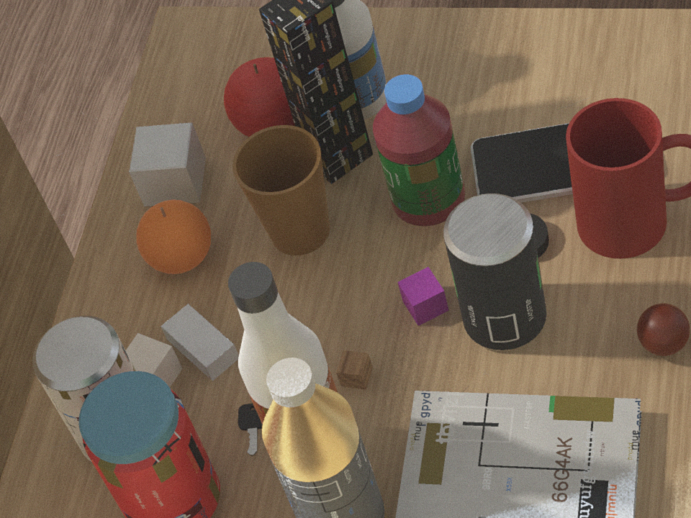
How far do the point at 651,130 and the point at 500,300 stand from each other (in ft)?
0.598

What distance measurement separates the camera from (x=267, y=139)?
1.396 m

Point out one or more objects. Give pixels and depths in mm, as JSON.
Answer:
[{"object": "block", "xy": [200, 342], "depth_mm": 1370}]

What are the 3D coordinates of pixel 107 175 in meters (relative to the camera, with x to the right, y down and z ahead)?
(-0.211, -0.074, 1.523)

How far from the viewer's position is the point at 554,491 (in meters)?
1.237

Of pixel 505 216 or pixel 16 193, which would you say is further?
pixel 16 193

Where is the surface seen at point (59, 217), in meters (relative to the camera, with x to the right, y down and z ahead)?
(-0.400, -0.058, 2.400)

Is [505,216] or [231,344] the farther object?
[231,344]

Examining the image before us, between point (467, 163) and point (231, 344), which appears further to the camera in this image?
point (467, 163)

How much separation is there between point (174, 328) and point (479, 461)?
281 mm

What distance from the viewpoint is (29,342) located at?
1.945 meters

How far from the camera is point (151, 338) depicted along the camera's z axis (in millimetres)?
1365

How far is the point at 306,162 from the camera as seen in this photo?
1409 mm

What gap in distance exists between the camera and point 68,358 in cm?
125.6

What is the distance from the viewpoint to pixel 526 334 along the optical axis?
132.2 centimetres

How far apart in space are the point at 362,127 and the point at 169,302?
0.219 metres

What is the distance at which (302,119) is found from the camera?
1.423 m

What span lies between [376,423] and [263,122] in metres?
0.300
